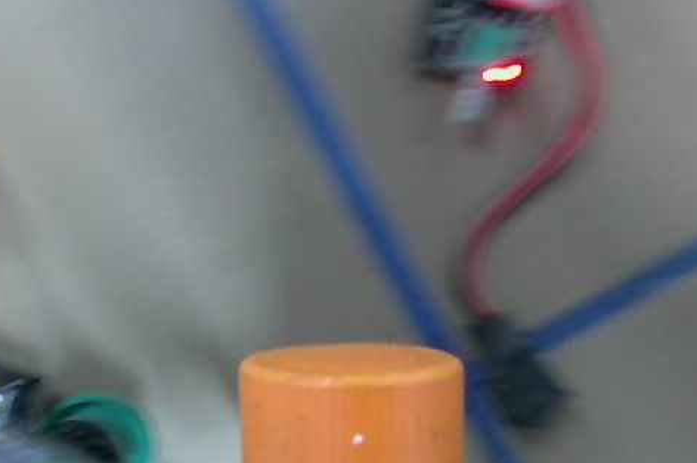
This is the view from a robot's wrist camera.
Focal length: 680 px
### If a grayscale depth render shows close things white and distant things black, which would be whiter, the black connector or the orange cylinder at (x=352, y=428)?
the orange cylinder

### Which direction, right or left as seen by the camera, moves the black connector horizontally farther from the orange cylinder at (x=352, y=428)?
right

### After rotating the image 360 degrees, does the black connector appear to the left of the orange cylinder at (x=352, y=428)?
no

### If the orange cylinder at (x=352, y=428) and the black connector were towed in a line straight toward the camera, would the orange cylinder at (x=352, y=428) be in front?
yes

